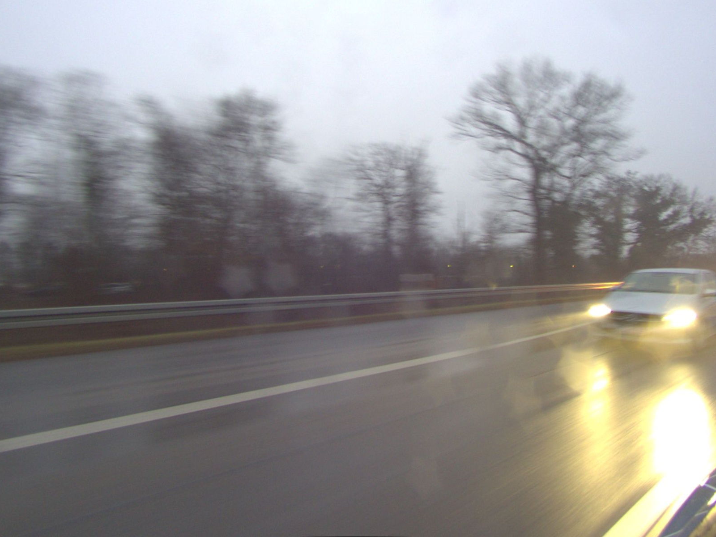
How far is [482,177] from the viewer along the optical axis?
1765 inches

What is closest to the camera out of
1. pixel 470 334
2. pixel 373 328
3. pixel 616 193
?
pixel 470 334

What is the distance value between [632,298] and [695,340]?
1.20 m

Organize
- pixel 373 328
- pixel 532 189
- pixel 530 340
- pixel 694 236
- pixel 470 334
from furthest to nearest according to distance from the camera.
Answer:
pixel 694 236
pixel 532 189
pixel 373 328
pixel 470 334
pixel 530 340

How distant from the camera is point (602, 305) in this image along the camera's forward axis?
8849 millimetres

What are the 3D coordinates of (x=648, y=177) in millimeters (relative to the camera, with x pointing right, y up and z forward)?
(45483, 13746, 69515)

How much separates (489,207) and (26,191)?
4118 cm

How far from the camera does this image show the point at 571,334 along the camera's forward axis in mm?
9857

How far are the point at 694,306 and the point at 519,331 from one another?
335 centimetres

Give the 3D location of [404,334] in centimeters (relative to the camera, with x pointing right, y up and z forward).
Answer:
(102, -137, 971)

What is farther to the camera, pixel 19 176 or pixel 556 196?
pixel 19 176

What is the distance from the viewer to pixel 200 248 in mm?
22568

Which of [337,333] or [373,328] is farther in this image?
[373,328]

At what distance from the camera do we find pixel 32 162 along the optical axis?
110 ft

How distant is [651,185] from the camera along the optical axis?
230 feet

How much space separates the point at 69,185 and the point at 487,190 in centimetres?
3618

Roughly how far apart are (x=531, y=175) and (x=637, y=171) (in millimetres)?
34312

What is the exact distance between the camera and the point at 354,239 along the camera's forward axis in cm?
4103

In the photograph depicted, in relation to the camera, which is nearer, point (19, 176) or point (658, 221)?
point (19, 176)

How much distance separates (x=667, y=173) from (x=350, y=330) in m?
77.1

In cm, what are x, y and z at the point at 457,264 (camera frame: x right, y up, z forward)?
(1150, 39, 5149)

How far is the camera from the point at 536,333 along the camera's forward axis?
33.2 feet

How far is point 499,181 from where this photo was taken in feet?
142
